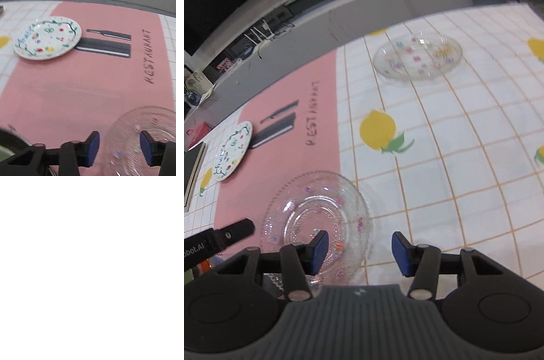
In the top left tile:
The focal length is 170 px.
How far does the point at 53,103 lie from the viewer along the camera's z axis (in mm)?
250

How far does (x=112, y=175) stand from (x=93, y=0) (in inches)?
54.45

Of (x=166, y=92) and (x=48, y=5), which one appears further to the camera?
(x=48, y=5)

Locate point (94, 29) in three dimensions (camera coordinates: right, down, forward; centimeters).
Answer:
(1.0, -12.9, 35.8)

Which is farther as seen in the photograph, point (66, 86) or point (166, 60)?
point (166, 60)

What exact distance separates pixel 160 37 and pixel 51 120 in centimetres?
30.1

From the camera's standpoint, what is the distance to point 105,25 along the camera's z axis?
373mm

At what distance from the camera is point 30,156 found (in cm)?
8.9

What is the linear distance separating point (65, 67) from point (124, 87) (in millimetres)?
106

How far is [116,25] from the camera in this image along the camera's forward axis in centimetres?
37.3

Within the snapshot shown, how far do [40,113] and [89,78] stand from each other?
0.319ft

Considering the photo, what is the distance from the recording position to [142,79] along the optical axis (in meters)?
0.28

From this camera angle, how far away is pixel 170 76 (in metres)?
0.28

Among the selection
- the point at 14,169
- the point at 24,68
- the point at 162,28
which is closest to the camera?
the point at 14,169

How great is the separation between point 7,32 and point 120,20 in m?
0.28

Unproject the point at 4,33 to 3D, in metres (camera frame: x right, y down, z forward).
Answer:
(-0.209, -0.131, 0.358)

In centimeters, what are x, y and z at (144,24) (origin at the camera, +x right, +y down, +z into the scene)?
(13.7, -16.5, 38.6)

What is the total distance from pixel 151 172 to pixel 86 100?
0.14 metres

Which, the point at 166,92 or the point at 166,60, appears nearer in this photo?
the point at 166,92

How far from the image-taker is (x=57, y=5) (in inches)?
17.07

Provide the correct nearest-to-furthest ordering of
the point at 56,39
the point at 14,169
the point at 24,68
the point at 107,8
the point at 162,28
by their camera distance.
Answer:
the point at 14,169, the point at 24,68, the point at 56,39, the point at 162,28, the point at 107,8

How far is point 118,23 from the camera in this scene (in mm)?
380

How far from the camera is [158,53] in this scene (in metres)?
0.32
